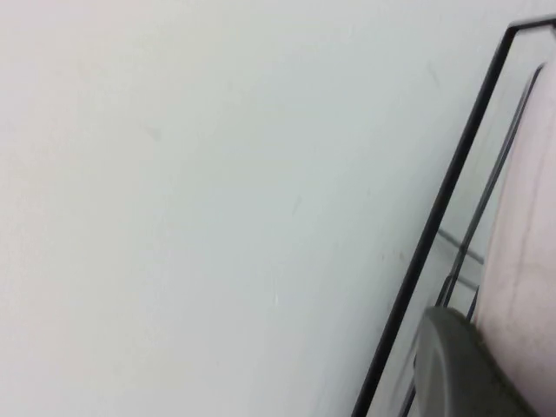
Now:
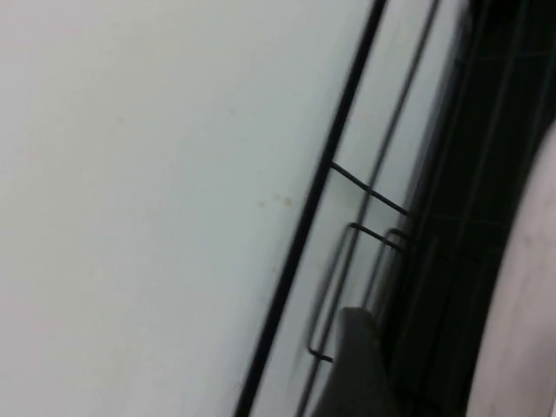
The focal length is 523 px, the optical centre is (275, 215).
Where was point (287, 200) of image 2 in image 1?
[401, 255]
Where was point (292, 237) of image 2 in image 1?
[403, 283]
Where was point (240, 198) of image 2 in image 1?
[369, 253]
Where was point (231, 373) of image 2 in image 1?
[354, 384]
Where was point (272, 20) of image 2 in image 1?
[399, 126]
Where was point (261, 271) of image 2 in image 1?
[379, 308]
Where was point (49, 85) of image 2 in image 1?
[267, 180]
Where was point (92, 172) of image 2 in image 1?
[282, 234]
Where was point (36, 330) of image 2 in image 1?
[244, 336]
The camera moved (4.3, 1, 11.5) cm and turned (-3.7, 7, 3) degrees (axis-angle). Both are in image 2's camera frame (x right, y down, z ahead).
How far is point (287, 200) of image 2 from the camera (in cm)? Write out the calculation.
Match in image 1: (401, 255)
Lens distortion: small
Without the rotation = (401, 255) rotated by (3.7, -7, -3) degrees = (336, 216)
Disparity in x = 336 − 287 = 49 px
Pixels from centre = 336 − 275 = 61 px
Depth = (focal length × move right − pixels from centre × move ahead) / disparity = (523 × 4.3 − 61 × 11.5) / 49 = (2248.9 − 701.5) / 49 = 1547.4 / 49 = 31.6 cm
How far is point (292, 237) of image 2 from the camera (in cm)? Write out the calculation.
Match in image 1: (403, 283)
Lens distortion: small
Without the rotation = (403, 283) rotated by (3.7, -7, -3) degrees = (339, 243)
Disparity in x = 339 − 292 = 47 px
Pixels from centre = 339 − 275 = 64 px
Depth = (focal length × move right − pixels from centre × move ahead) / disparity = (523 × 4.3 − 64 × 11.5) / 47 = (2248.9 − 736) / 47 = 1512.9 / 47 = 32.2 cm
